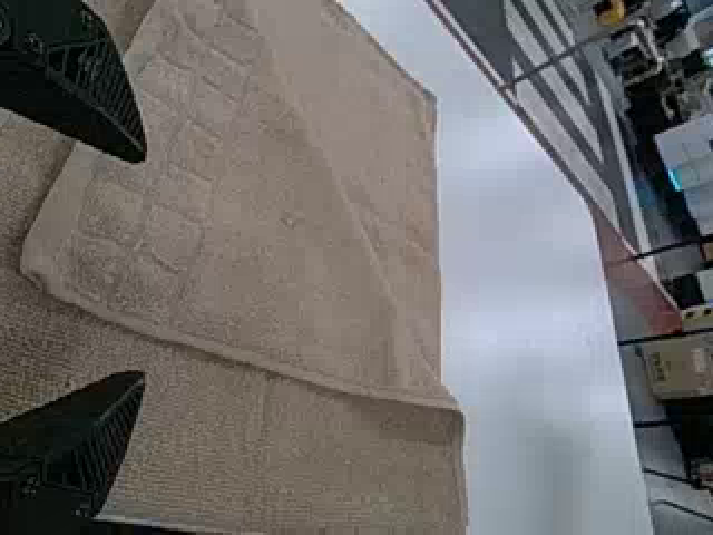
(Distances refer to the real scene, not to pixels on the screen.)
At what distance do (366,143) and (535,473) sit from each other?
0.356 metres

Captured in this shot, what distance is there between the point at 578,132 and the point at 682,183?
319.9cm

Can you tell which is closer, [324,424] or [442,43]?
[324,424]

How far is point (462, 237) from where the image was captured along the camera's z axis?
0.501 metres

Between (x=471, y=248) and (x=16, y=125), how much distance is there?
1.348 ft

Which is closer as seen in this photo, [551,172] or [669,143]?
[551,172]

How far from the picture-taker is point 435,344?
408mm

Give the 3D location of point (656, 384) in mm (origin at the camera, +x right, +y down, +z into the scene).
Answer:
(2624, 1028, 4359)

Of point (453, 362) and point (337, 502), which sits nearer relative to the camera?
point (337, 502)

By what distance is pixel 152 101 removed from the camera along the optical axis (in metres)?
0.263

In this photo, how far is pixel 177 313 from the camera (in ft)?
0.771

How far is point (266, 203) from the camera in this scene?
0.301m

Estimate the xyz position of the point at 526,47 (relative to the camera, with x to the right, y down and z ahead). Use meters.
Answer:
(1.550, -2.008, 4.466)

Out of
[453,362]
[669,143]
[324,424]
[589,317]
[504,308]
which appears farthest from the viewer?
[669,143]

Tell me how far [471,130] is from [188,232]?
1.442 ft

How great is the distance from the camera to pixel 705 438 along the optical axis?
13.800ft

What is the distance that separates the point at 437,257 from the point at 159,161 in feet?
0.895

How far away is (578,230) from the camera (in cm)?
82.1

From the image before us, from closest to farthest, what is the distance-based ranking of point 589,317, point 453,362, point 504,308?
point 453,362, point 504,308, point 589,317

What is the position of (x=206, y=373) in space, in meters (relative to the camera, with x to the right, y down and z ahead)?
(-0.076, 0.053, 0.239)

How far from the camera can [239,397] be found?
0.248 metres

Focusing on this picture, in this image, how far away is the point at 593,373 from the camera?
2.244 feet

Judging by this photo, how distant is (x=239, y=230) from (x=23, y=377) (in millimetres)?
133
